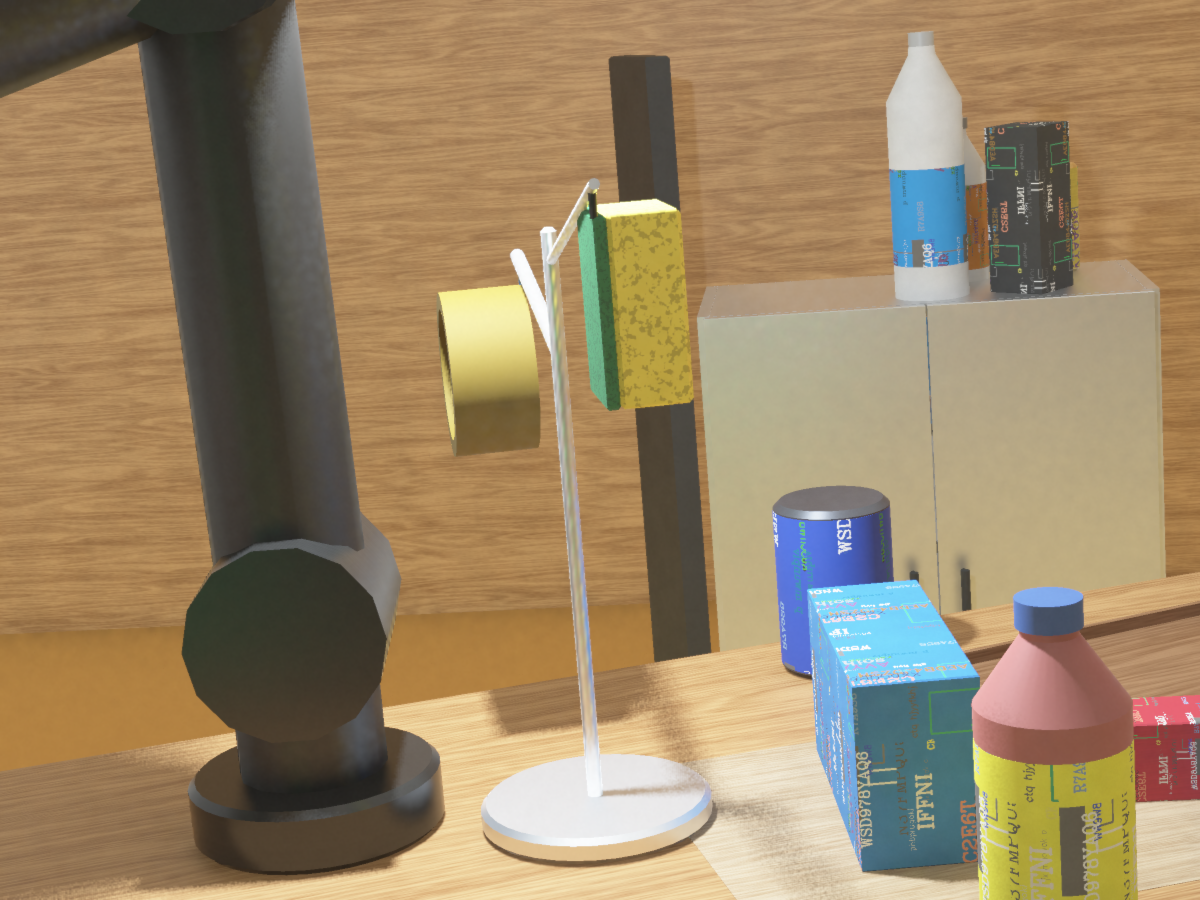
Range to the box seen at (894, 724)?
A. 177.7 cm
B. 57.6 cm
C. 101.2 cm
C.
What's the depth to the spot at (259, 364)?
A. 26.1 cm
B. 104.9 cm
C. 52.4 cm
B.
Estimate the true distance between the sponge seen at (635, 305) and the spot at (259, 364).
A. 9.9 cm
B. 15.4 cm
C. 23.7 cm
C.
How far back from the lens is the bottle seen at (1054, 763)?
A. 142.4 cm
B. 89.3 cm
B.
What's the distance to the sponge seen at (635, 305) from the camera position?
A. 143.1 cm
B. 90.4 cm
B.
For the spot at (1003, 630) and the spot at (867, 733), whose distance to the camera is larger?
A. the spot at (867, 733)
B. the spot at (1003, 630)
B.
Compute the depth of the spot at (874, 793) in camera coordinates.
A. 49.0 cm
B. 440.3 cm
C. 211.8 cm
D. 101.9 cm
D.
How far off is the spot at (938, 766) from whoever took this picture?
A. 53.4 cm
B. 101.7 cm
B.
